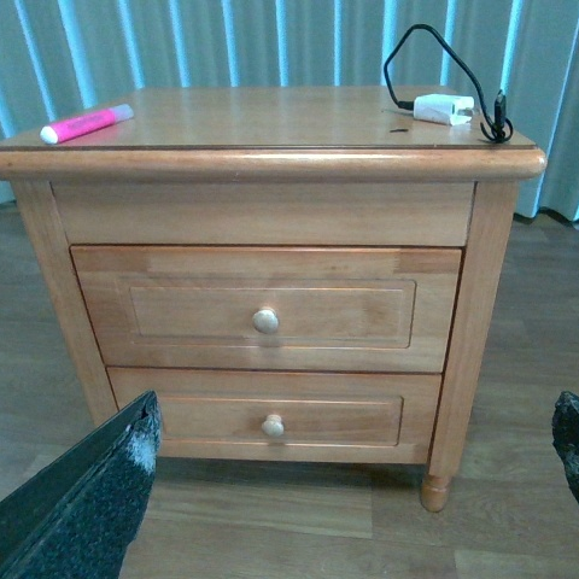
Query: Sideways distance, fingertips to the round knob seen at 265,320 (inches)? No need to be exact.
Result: Close to 2 inches to the left.
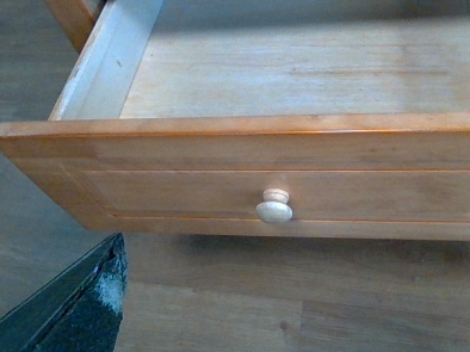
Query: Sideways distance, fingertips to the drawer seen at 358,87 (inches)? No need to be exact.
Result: Close to 3 inches to the right.
